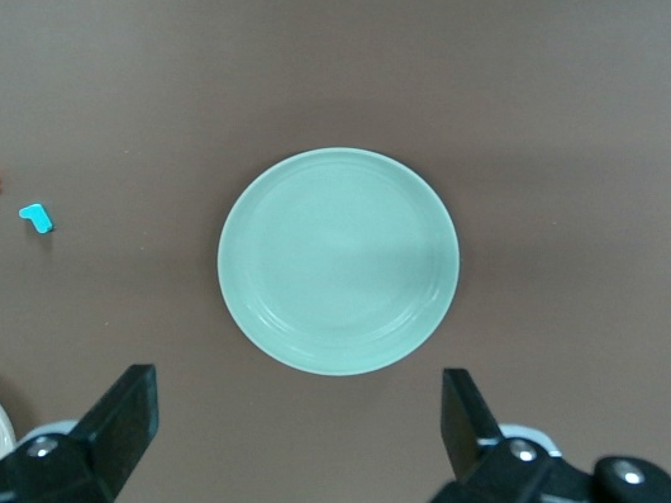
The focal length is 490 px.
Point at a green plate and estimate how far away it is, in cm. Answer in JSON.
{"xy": [339, 252], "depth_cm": 42.5}
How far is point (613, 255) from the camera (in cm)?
42.7
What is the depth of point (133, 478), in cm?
48.5
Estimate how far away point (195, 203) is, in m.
0.419
